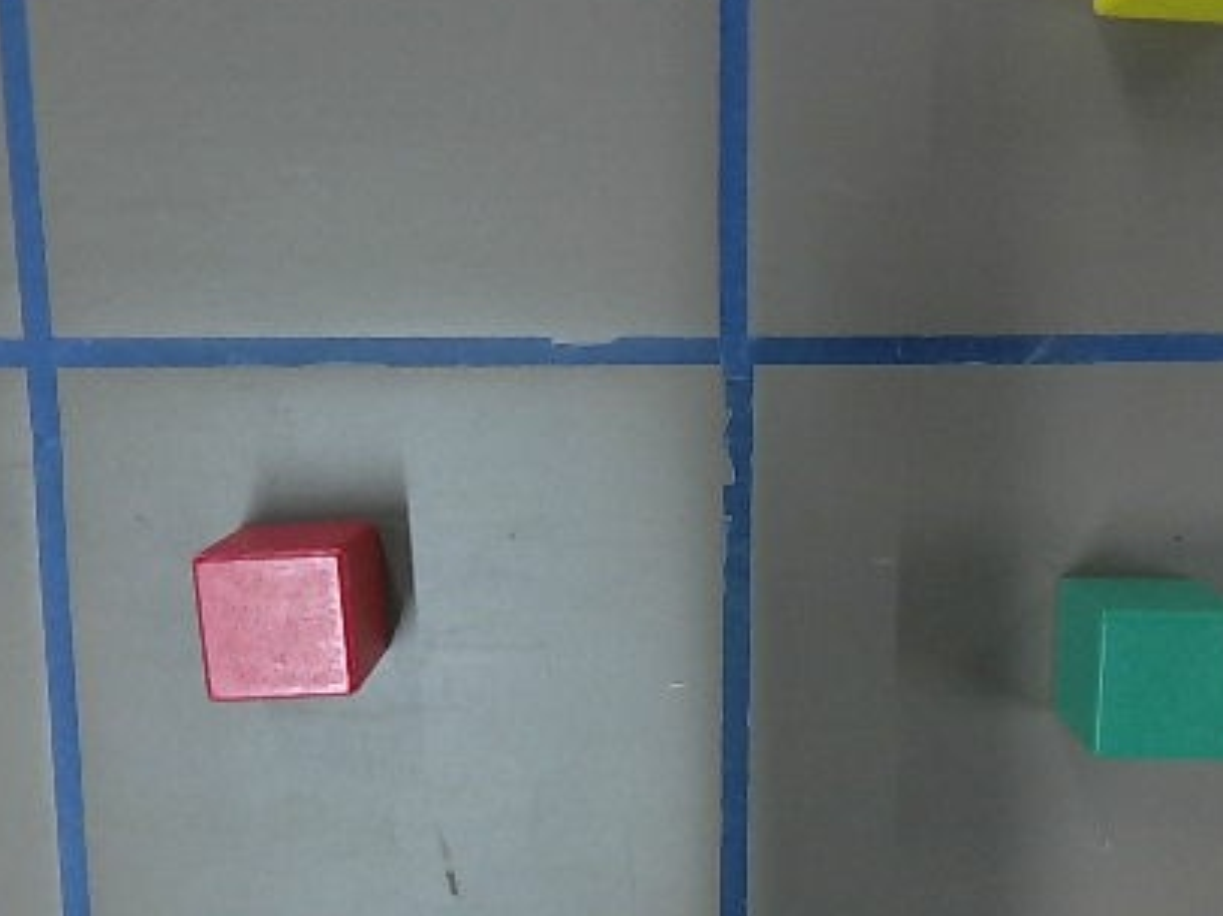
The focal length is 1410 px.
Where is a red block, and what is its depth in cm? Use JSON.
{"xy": [290, 598], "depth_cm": 44.2}
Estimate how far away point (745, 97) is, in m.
0.46
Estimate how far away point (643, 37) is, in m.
0.45
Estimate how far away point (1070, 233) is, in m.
0.47
